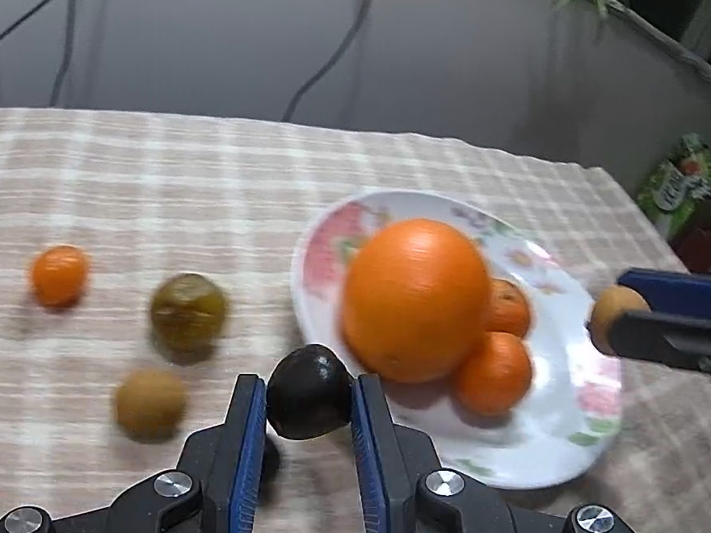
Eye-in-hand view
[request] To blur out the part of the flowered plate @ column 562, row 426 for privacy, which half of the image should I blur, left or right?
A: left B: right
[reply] B: right
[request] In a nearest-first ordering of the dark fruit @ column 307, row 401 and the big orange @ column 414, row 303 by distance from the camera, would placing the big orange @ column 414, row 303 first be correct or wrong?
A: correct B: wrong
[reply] B: wrong
